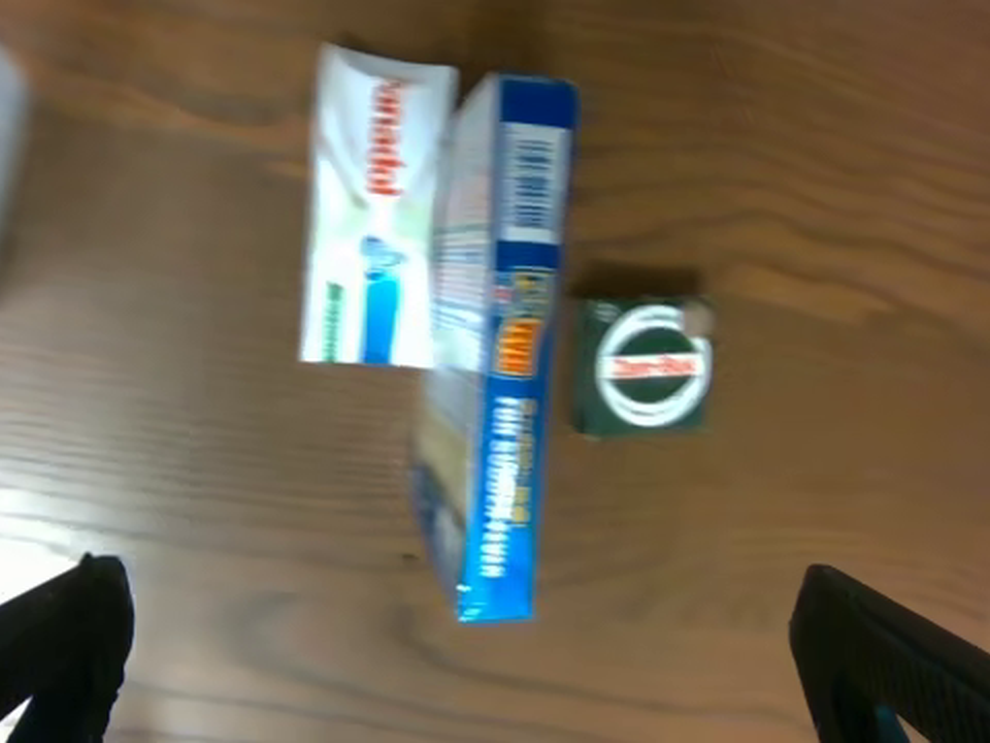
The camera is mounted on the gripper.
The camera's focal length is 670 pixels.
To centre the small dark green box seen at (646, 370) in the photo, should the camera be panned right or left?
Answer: Right
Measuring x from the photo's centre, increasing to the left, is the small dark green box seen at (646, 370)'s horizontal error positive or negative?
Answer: Negative
